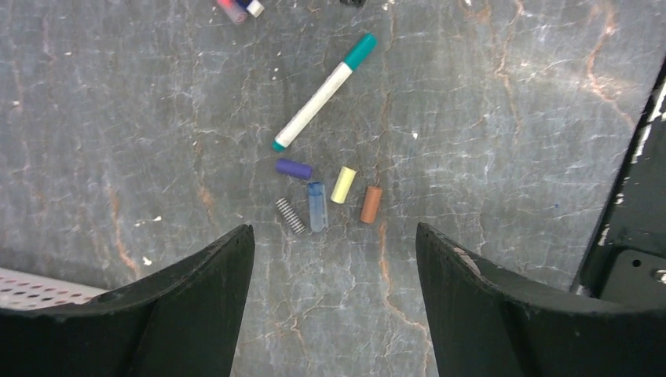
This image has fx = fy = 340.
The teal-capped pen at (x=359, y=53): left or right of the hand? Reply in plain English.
To grasp the teal-capped pen at (x=359, y=53), the jaws have to slide right.
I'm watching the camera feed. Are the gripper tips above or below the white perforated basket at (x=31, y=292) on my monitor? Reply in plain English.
The gripper tips appear above the white perforated basket at (x=31, y=292) in the camera image.
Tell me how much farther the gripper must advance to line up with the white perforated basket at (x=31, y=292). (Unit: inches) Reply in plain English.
Depth-wise, along the approach, the white perforated basket at (x=31, y=292) lies in front of the fingers by 2.0in.
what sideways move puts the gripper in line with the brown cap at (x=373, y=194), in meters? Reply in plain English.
Measured left/right from the fingertips, the brown cap at (x=373, y=194) sits 0.032m to the right.
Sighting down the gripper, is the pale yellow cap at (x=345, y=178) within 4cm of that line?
No.
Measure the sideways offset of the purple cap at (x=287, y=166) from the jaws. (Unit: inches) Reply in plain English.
Centering the tool tip on the purple cap at (x=287, y=166) calls for a sideways translation of 1.6in to the left.
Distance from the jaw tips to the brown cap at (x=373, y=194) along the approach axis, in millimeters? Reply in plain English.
Along the gripper's pointing direction, the brown cap at (x=373, y=194) lies ahead of the fingertips by 99mm.
